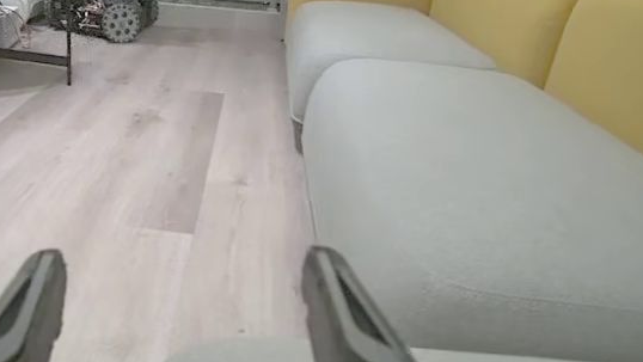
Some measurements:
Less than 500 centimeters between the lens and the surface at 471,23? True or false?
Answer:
True
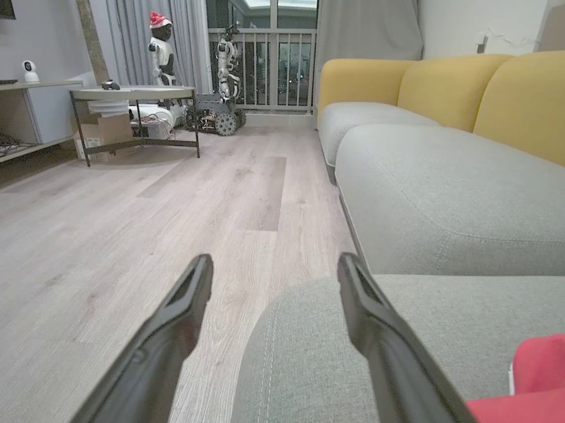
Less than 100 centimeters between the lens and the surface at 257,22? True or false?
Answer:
False
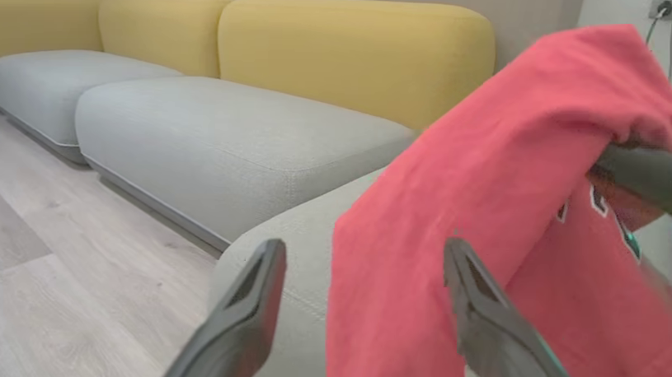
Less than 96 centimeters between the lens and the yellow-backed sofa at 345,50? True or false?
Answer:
False
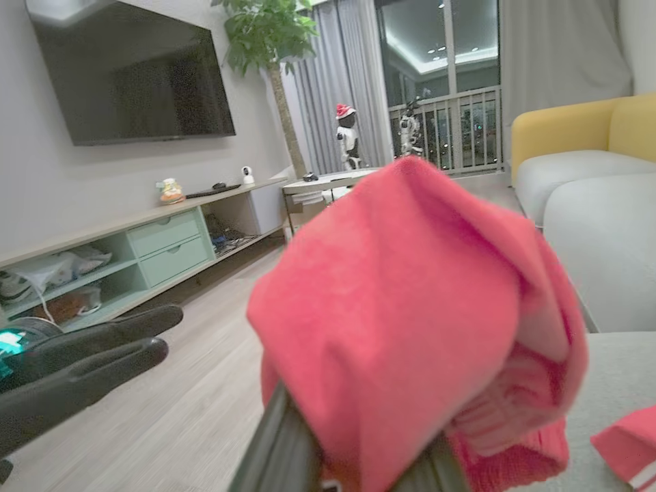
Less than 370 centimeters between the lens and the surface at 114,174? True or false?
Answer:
True
